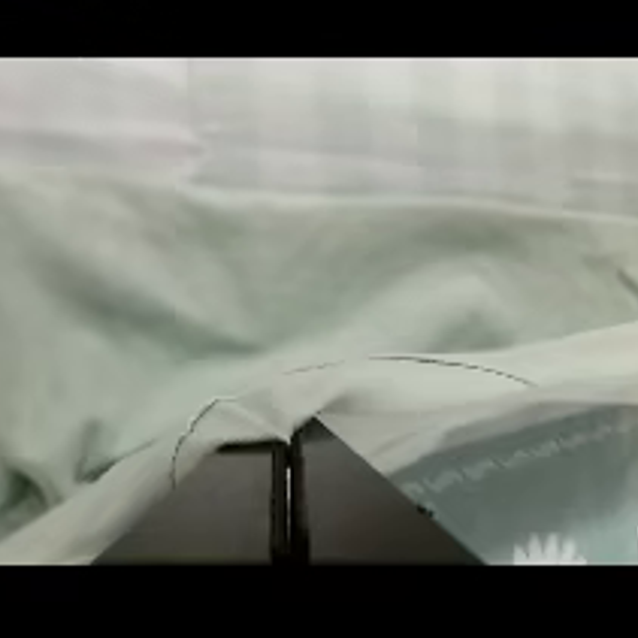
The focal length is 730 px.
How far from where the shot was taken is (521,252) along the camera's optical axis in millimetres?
496

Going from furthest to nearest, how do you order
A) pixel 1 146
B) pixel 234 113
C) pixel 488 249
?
pixel 488 249 → pixel 234 113 → pixel 1 146

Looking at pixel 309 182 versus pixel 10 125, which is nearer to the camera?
pixel 10 125

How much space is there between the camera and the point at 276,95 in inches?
14.85

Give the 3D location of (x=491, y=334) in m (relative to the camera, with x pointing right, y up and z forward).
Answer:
(0.108, -0.010, 0.461)

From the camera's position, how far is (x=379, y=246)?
41.7cm

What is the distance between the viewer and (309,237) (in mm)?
386

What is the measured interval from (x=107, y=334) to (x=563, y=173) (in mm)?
362

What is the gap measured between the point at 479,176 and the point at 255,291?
191mm

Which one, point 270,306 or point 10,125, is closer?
point 10,125

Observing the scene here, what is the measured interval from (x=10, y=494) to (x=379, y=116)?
28.0 centimetres

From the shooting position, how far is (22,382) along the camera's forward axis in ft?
0.954

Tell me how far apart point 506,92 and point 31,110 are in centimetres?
32.1

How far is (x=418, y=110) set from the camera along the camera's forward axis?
443mm

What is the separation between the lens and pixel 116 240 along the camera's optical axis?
0.319 meters

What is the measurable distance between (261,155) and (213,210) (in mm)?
42

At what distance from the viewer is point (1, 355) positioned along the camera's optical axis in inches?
11.28

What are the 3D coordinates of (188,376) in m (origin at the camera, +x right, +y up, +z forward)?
(-0.061, -0.027, 0.337)

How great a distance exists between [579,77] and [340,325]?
30.1 centimetres

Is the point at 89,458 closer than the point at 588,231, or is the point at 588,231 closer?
the point at 89,458

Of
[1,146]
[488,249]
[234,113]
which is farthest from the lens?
[488,249]

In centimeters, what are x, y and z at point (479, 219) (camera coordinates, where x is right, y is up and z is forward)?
(10.3, 6.4, 47.0)

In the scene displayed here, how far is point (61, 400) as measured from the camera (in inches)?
11.80
